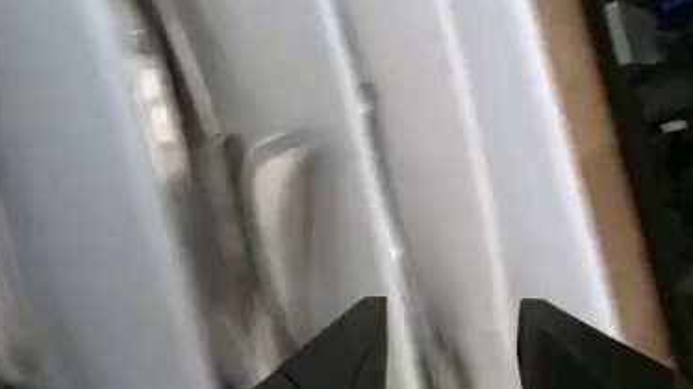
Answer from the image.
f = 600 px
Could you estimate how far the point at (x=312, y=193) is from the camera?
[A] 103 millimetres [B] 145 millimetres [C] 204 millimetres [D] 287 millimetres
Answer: B
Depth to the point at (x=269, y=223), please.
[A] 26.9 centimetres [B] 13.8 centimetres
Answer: B
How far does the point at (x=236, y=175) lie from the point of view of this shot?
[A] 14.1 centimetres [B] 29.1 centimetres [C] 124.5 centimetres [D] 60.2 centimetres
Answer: A
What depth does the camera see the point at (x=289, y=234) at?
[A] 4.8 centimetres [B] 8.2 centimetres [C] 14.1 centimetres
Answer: C
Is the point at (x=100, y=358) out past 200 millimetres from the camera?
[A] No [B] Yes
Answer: A
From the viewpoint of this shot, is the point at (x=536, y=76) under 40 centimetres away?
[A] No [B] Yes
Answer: B
